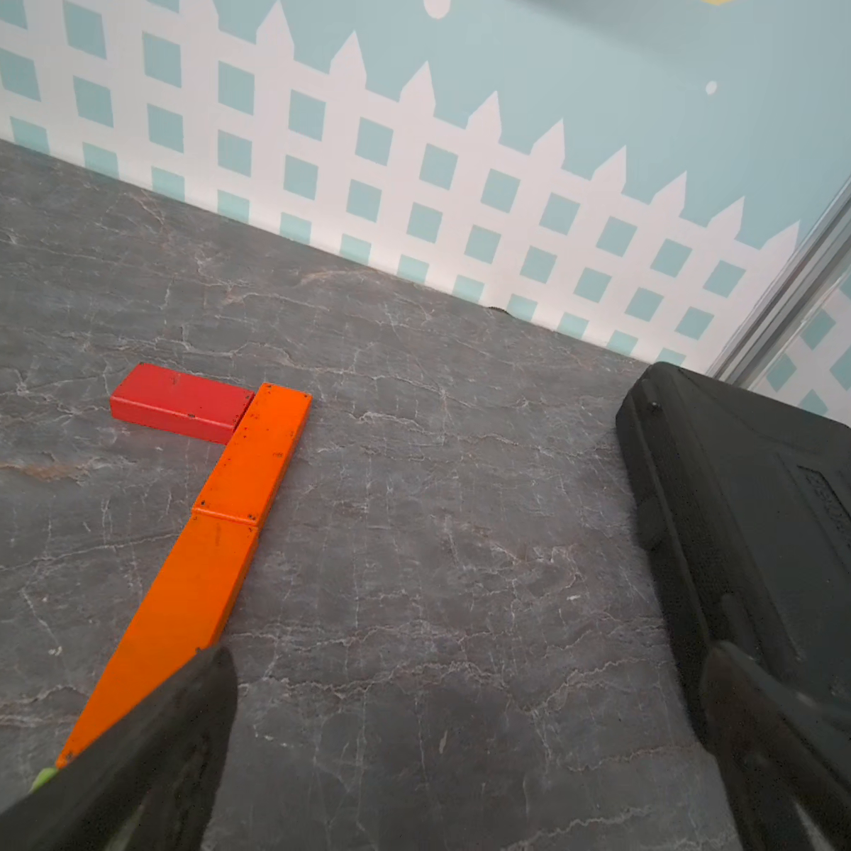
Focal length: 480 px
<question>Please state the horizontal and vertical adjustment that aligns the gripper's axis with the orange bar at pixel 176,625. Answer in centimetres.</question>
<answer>The gripper should go 11.1 centimeters left and 5.8 centimeters down.</answer>
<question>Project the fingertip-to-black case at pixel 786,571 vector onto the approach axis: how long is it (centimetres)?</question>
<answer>11.4 centimeters.</answer>
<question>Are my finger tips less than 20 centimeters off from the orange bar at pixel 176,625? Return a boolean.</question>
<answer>true</answer>
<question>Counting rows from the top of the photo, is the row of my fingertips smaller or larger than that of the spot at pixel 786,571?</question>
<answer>The row number is larger for the fingertips.</answer>
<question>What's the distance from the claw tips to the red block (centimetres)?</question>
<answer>Around 23.1 centimeters to the red block.</answer>
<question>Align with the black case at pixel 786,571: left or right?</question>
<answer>Right, judging by the image.</answer>
